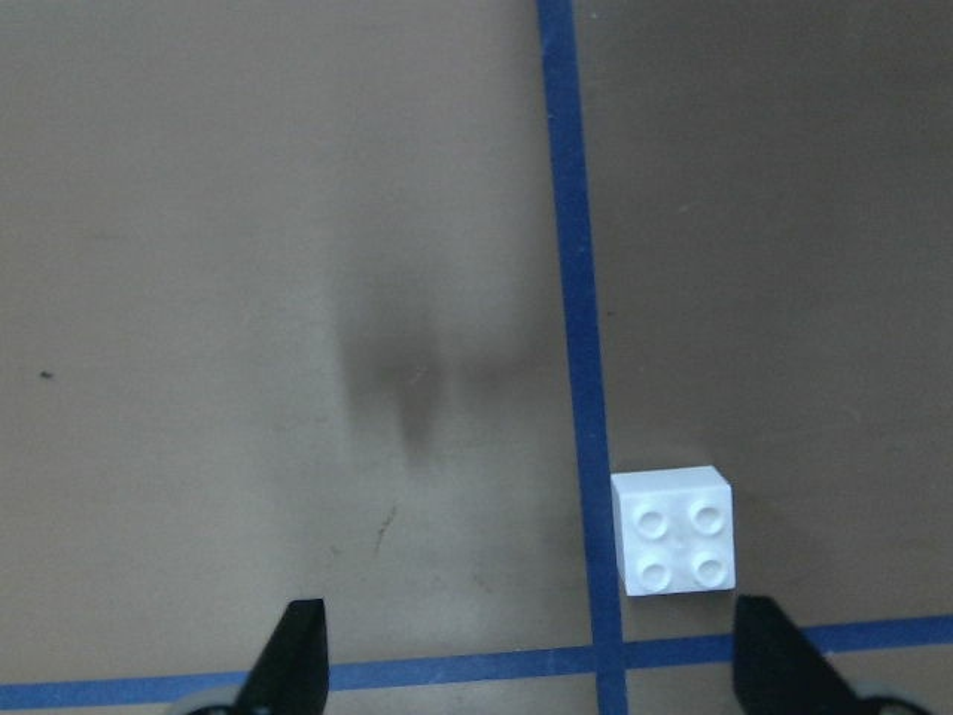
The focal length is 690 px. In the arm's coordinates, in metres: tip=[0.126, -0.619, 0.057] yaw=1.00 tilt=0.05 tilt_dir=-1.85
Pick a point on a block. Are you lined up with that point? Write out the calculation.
Block: at (673, 513)
Spot straight below the gripper: (530, 512)
Gap right in the picture: about 0.042 m
Gap up in the picture: about 0.007 m
Picture right, in the arm's axes = (cos(yaw), sin(yaw)) = (cos(1.00), sin(1.00)) = (0.540, 0.841)
Picture up, in the arm's axes = (-sin(yaw), cos(yaw)) = (-0.841, 0.540)
Move = gap right * picture right + gap up * picture up = 0.042 * (0.540, 0.841) + 0.007 * (-0.841, 0.540) = (0.017, 0.039) m
New position = tip + move = (0.126, -0.619) + (0.017, 0.039) = (0.143, -0.580) m
Distance to move = sqrt(0.017^2 + 0.039^2) = 0.043 m
Lined up (within 0.02 m)? 0.043 >= 0.02, so no
